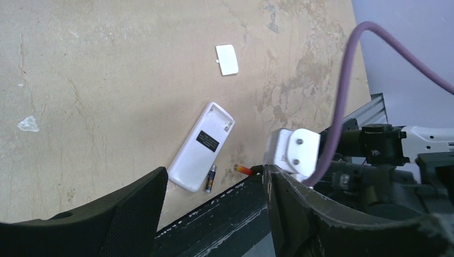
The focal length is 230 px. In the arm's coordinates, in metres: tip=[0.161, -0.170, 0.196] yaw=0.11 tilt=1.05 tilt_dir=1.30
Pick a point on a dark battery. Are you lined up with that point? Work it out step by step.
Dark battery: at (212, 173)
Going straight down, the gripper lands at: (144, 159)
Gap right in the picture ≈ 0.100 m
Gap up in the picture ≈ -0.022 m
Picture right, in the arm's axes = (cos(yaw), sin(yaw)) = (cos(0.11), sin(0.11)) = (0.994, 0.110)
Picture up, in the arm's axes = (-sin(yaw), cos(yaw)) = (-0.110, 0.994)
Move = gap right * picture right + gap up * picture up = 0.100 * (0.994, 0.110) + (-0.022) * (-0.110, 0.994) = (0.102, -0.011) m
Target = tip + move = (0.161, -0.170) + (0.102, -0.011) = (0.263, -0.181) m
Distance to move = sqrt(0.102^2 + (-0.011)^2) = 0.103 m
Lined up (within 0.02 m)? 0.103 >= 0.02, so no
